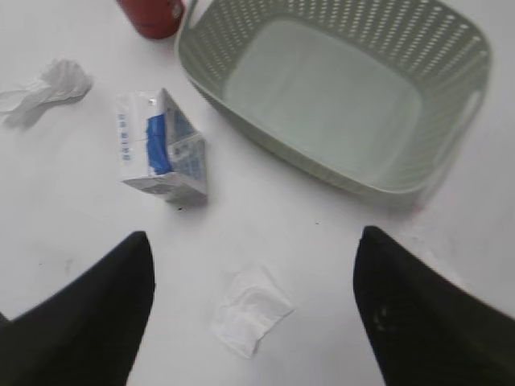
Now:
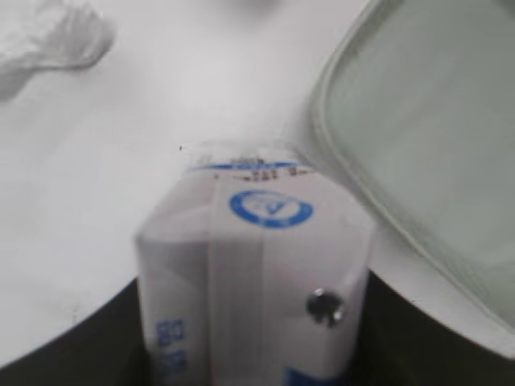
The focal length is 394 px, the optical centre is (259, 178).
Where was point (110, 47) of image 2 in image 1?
[91, 88]
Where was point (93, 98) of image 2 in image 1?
[80, 117]
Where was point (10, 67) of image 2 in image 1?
[32, 105]
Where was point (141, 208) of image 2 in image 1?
[109, 181]
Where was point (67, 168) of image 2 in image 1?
[63, 162]
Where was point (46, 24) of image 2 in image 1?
[53, 75]
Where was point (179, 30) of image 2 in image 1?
[129, 71]
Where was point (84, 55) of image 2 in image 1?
[73, 90]
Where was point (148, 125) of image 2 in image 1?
[113, 128]
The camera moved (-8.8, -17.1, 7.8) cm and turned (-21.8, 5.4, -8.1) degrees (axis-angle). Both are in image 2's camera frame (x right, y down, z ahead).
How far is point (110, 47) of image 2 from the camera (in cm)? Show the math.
Same point in image 1: (91, 88)
Lens distortion: small
Corrected for the turn = (91, 88) rotated by (21.8, -5.4, 8.1) degrees = (35, -139)
Parallax in y = -139 - 47 = -186 px
Pixels from centre = -139 - 178 = -317 px
Depth = (focal length * move down - pixels from centre * move ahead) / parallax = (394 * (-17.1) - (-317) * 7.8) / (-186) = (-6737.4 - (-2472.6)) / (-186) = -4264.8 / (-186) = 22.9 cm
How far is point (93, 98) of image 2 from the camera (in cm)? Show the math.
Same point in image 1: (80, 117)
Lens distortion: small
Corrected for the turn = (80, 117) rotated by (21.8, -5.4, 8.1) degrees = (22, -99)
Parallax in y = -99 - 98 = -197 px
Pixels from centre = -99 - 178 = -277 px
Depth = (focal length * move down - pixels from centre * move ahead) / parallax = (394 * (-17.1) - (-277) * 7.8) / (-197) = (-6737.4 - (-2160.6)) / (-197) = -4576.8 / (-197) = 23.2 cm
